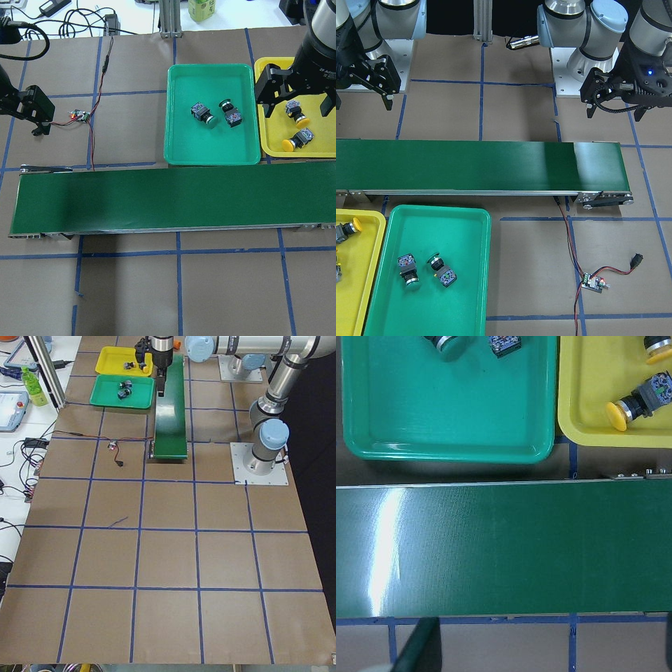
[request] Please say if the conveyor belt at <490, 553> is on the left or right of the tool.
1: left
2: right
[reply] 1: left
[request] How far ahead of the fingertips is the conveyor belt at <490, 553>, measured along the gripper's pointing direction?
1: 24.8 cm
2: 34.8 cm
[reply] 1: 24.8 cm
